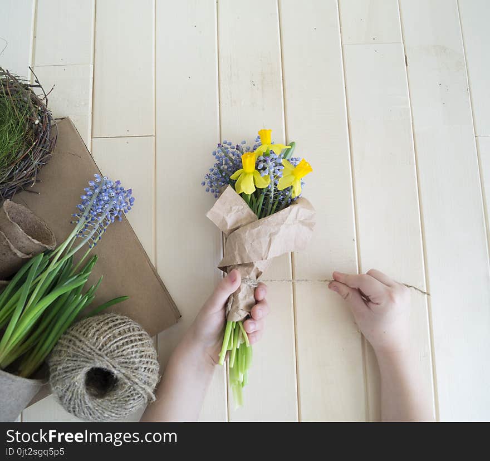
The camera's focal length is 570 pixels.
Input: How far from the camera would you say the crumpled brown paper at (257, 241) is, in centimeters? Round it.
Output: around 51 cm
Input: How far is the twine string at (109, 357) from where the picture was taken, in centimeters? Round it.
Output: around 47 cm
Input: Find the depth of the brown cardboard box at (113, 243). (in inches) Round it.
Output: around 22 in
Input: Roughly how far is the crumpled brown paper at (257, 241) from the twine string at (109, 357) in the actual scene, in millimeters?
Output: around 162 mm
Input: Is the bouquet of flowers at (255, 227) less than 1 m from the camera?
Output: yes
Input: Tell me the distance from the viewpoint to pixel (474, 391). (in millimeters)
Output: around 552 mm
